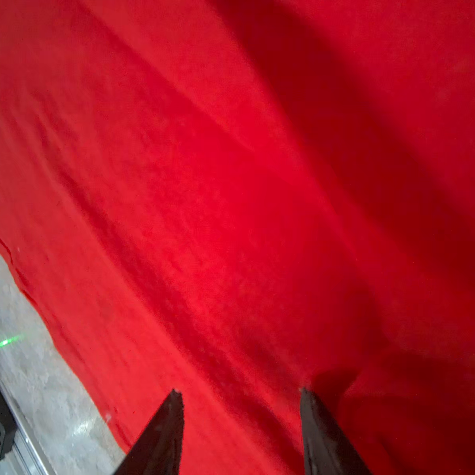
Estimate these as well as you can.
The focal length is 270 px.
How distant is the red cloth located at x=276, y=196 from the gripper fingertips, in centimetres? I estimate 7.0 cm.
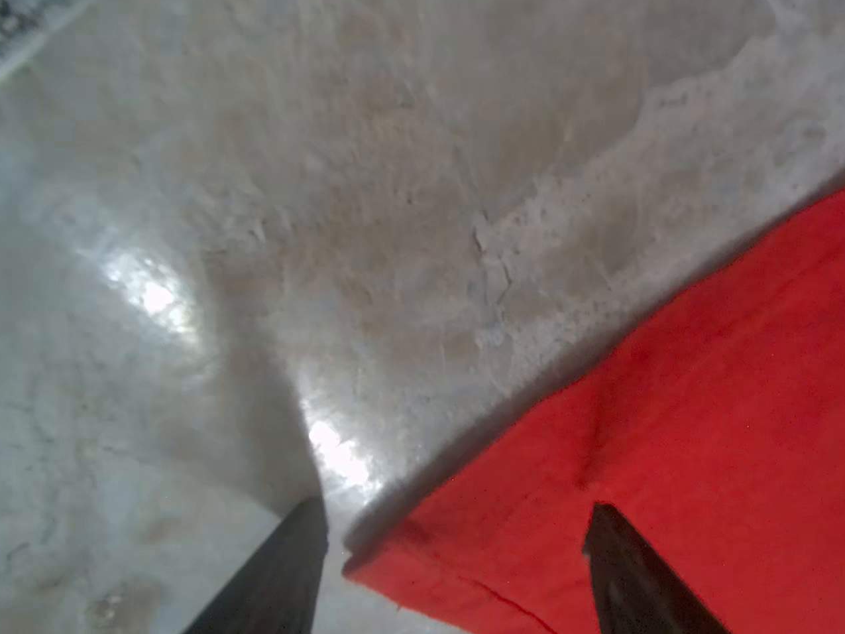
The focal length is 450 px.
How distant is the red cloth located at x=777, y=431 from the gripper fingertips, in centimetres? I estimate 8.6 cm.
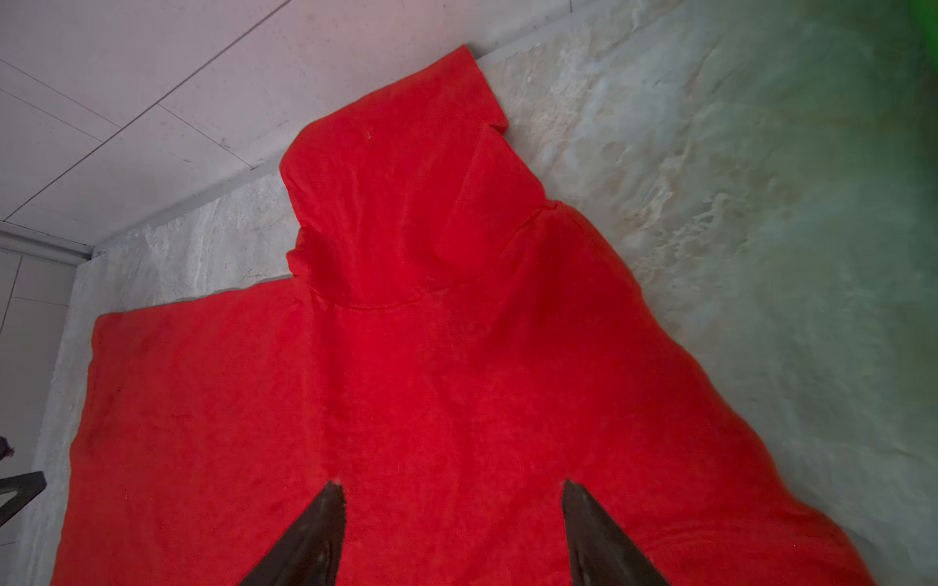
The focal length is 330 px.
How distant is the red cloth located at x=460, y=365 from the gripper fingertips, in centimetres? I estimate 9.8 cm.
